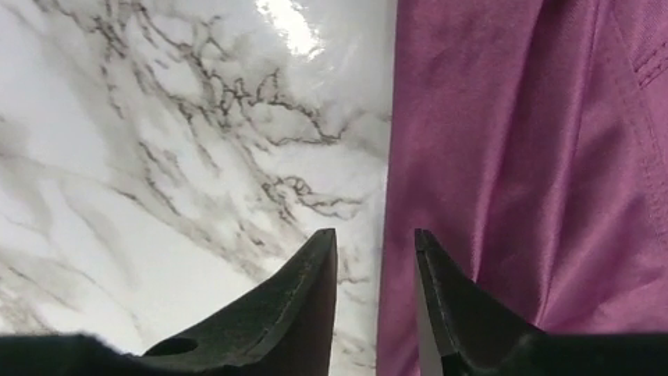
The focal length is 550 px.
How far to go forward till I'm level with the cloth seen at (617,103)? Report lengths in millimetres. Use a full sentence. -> The along-axis distance from the fingertips to the cloth seen at (617,103) works out to 41 millimetres.
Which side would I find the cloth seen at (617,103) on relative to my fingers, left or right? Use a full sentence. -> Measured against the claw, the cloth seen at (617,103) lies right.
